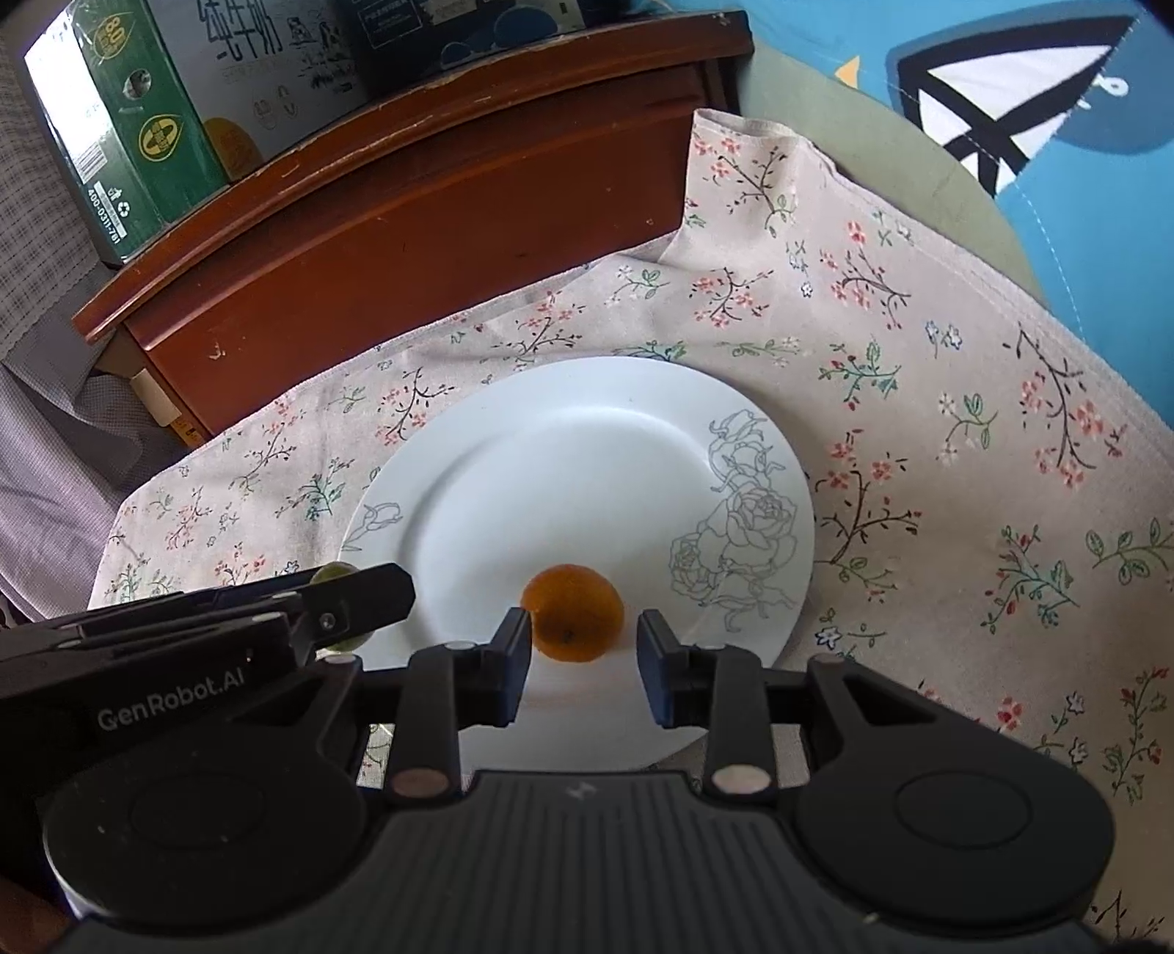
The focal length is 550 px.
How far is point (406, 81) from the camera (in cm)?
41.0
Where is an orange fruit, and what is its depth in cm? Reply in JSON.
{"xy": [574, 611], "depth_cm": 14.5}
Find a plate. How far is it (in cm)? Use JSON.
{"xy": [573, 456], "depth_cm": 25.3}
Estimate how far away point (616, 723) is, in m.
0.166
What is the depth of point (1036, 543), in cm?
14.6
